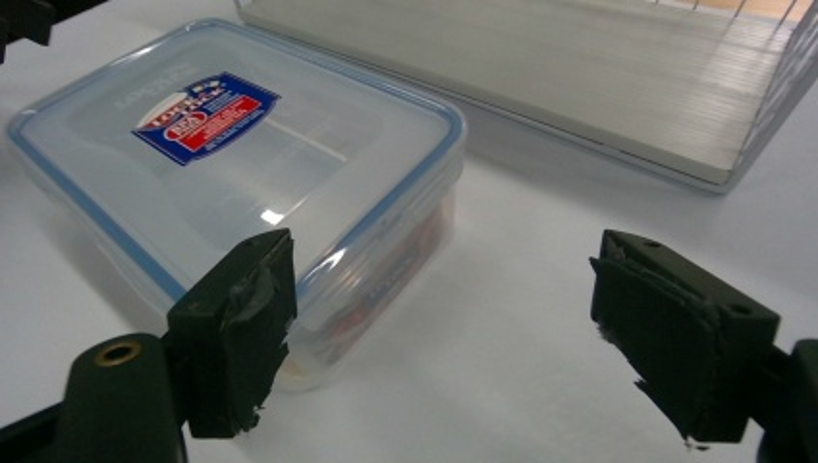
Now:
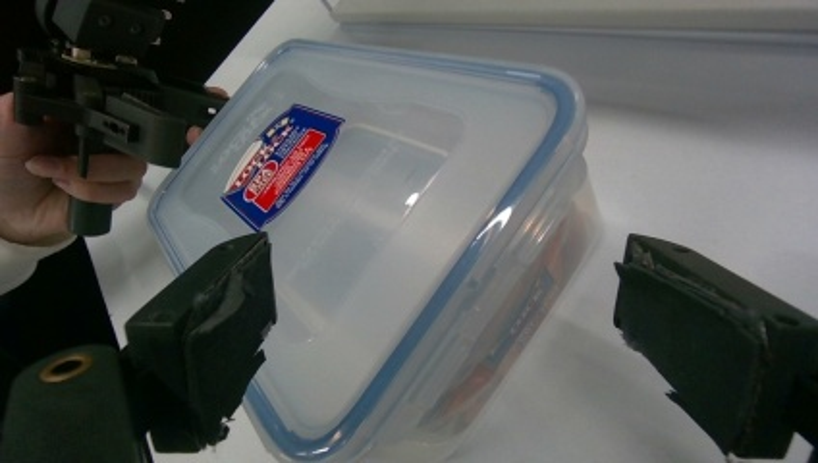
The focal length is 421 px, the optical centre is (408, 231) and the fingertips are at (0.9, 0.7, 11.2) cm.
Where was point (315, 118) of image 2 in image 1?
[249, 88]
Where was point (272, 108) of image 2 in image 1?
[198, 70]
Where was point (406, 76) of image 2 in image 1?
[337, 79]
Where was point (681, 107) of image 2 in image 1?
[513, 162]
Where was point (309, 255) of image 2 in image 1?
[240, 191]
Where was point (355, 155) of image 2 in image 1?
[291, 124]
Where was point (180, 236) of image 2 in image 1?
[62, 158]
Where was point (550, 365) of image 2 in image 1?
[408, 323]
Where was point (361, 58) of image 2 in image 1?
[296, 55]
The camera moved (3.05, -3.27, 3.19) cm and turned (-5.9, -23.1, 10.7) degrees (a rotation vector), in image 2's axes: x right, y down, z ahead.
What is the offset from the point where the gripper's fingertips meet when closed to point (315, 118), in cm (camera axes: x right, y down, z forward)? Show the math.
Same point in image 1: (249, 88)
Lens distortion: small
Without the rotation = (249, 88) rotated by (5.9, 23.1, -10.7) degrees = (396, 66)
Disparity in x = 396 − 315 = 81 px
Pixels from centre = 396 − 408 = -12 px
Depth = (focal length × move right − pixels from centre × move ahead) / disparity = (421 × 3.05 − (-12) × 3.19) / 81 = (1284.05 − (-38.28)) / 81 = 1322.33 / 81 = 16.3 cm
Right of the camera = (x − centre x) × depth / focal length = (315 − 408) × 16.3 / 421 = -3.6 cm
Down from the camera = (y − centre y) × depth / focal length = (118 − 231) × 16.3 / 421 = -4.4 cm
Offset = (right, down, depth) − fingertips = (-3.6, -4.4, 16.3) − (0.9, 0.7, 11.2) = (-4.5, -5.1, 5.1) cm
Between the fingers? no
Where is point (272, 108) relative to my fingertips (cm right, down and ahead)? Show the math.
Same point in image 1: (198, 70)
Lens distortion: small
Without the rotation = (198, 70) rotated by (5.9, 23.1, -10.7) degrees = (351, 65)
Disparity in x = 351 − 272 = 79 px
Pixels from centre = 351 − 408 = -57 px
Depth = (focal length × move right − pixels from centre × move ahead) / disparity = (421 × 3.05 − (-57) × 3.19) / 79 = (1284.05 − (-181.83)) / 79 = 1465.88 / 79 = 18.6 cm
Right of the camera = (x − centre x) × depth / focal length = (272 − 408) × 18.6 / 421 = -6.0 cm
Down from the camera = (y − centre y) × depth / focal length = (108 − 231) × 18.6 / 421 = -5.4 cm
Offset = (right, down, depth) − fingertips = (-6.0, -5.4, 18.6) − (0.9, 0.7, 11.2) = (-6.9, -6.1, 7.4) cm
Between the fingers? no
